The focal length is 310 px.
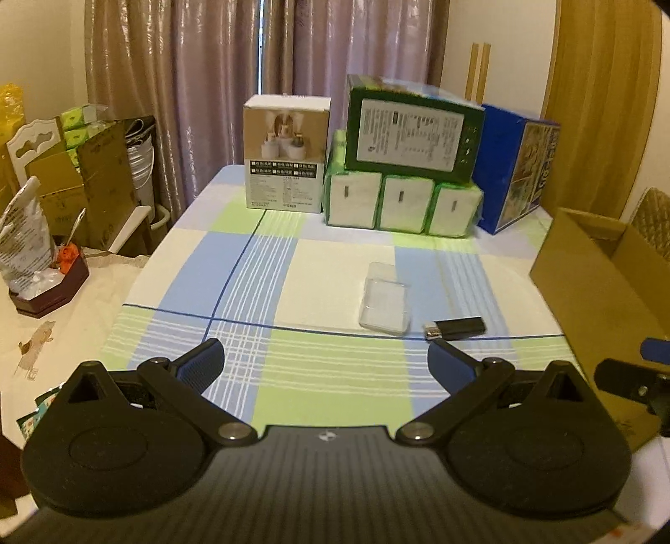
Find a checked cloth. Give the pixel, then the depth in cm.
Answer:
[293, 268], 41.9 cm

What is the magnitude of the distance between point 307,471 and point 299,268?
0.372m

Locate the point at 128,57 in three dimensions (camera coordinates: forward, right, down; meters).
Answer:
(1.084, -1.012, -1.061)

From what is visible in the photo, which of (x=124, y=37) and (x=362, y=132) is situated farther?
(x=124, y=37)

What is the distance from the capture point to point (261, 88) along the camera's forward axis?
122.6cm

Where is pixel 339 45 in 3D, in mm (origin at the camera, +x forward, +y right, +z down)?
(1120, 55, -963)

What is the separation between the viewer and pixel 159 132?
1282 mm

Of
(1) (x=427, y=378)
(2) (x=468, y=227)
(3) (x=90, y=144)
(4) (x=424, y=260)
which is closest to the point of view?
(1) (x=427, y=378)

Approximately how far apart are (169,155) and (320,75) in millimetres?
831

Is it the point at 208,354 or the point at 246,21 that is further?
the point at 246,21

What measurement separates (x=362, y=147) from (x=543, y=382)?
411 millimetres

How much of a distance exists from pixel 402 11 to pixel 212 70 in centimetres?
91.5

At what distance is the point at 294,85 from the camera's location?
4.085 ft

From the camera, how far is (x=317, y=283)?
398 mm

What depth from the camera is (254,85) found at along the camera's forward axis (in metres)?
1.212

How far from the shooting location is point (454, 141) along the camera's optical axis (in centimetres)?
40.9

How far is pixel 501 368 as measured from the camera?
85mm

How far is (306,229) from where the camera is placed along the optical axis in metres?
0.493
